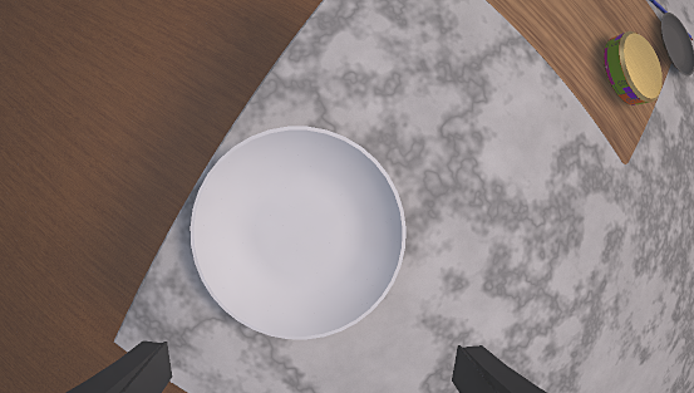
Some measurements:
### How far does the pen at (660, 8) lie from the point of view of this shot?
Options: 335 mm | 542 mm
335 mm

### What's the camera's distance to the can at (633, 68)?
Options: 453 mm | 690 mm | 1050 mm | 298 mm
298 mm

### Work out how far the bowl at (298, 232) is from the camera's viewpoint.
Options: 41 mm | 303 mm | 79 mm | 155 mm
303 mm

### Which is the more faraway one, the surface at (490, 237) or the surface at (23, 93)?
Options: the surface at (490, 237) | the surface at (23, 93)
the surface at (23, 93)

